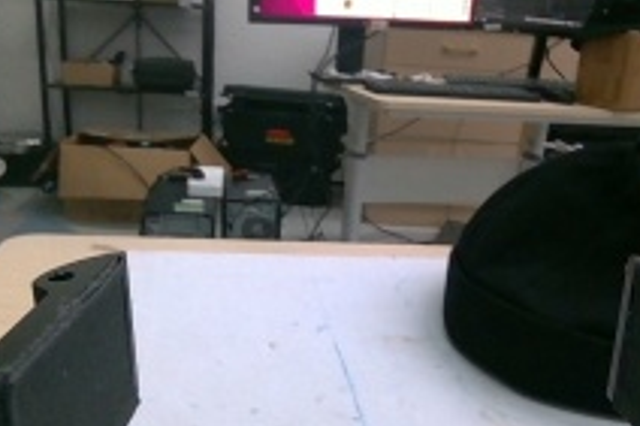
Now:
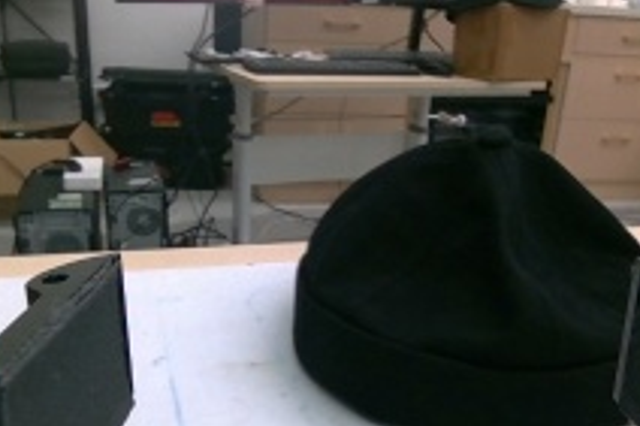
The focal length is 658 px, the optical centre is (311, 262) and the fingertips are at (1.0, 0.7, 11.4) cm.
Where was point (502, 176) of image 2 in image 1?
out of view
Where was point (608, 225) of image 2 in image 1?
out of view
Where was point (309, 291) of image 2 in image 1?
[467, 274]
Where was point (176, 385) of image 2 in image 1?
[340, 349]
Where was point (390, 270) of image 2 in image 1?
[545, 260]
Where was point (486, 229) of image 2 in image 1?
out of view
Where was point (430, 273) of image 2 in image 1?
[584, 264]
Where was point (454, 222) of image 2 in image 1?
[610, 219]
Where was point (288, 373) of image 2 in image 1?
[440, 348]
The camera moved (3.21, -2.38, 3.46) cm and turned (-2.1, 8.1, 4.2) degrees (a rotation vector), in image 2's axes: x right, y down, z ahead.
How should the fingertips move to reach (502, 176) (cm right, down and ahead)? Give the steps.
In image 1: out of view, so can't triangulate
Depth by eye ~ 30.0 cm
Right of the camera = (x - centre x) * depth / focal length = (502 - 311) * 30.0 / 658 = 8.7 cm
Down from the camera = (y - centre y) * depth / focal length = (176 - 262) * 30.0 / 658 = -3.9 cm
Offset = (right, down, depth) - fingertips = (8.7, -3.9, 30.0) - (1.0, 0.7, 11.4) = (7.7, -4.6, 18.6) cm
Between the fingers? no
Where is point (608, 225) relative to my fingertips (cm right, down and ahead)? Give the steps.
In image 1: out of view, so can't triangulate
Depth by eye ~ 33.6 cm
Right of the camera = (x - centre x) * depth / focal length = (608 - 311) * 33.6 / 658 = 15.2 cm
Down from the camera = (y - centre y) * depth / focal length = (225 - 262) * 33.6 / 658 = -1.9 cm
Offset = (right, down, depth) - fingertips = (15.2, -1.9, 33.6) - (1.0, 0.7, 11.4) = (14.2, -2.6, 22.2) cm
Between the fingers? no
